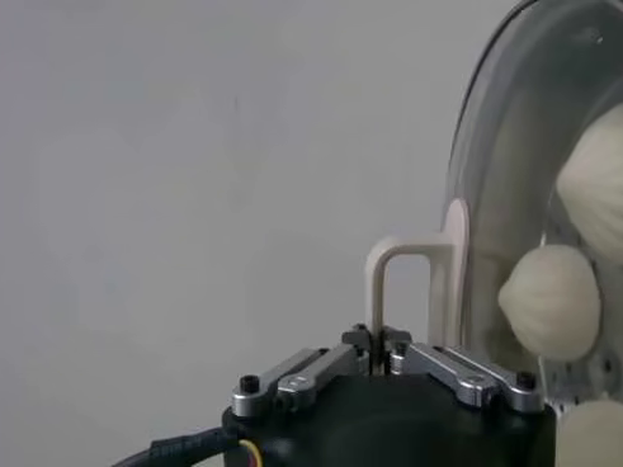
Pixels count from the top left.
Prompt: does the point at <539, 335> sit closer to the lens than the point at <142, 362> does
Return JSON.
Response: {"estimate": true}

Prompt: Tell me the distance from the camera to the point at <152, 424>. Report lengths in centimeters. Return JSON.
Response: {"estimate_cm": 62.2}

Prompt: Estimate how far from the lens the point at <377, 92> is. Report lengths in centimeters. Return JSON.
Response: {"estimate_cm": 52.0}

Prompt: Estimate depth: the point at <31, 227>. Report lengths in centimeters. Return JSON.
Response: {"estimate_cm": 59.4}

Prompt: What's the depth of the point at <15, 392> in this frame? Report lengths in centimeters. Return JSON.
Response: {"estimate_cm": 63.2}

Prompt: Please tell me the depth of the point at <111, 335> as seen from the camera. Report lengths in centimeters. Return JSON.
Response: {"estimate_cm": 60.7}

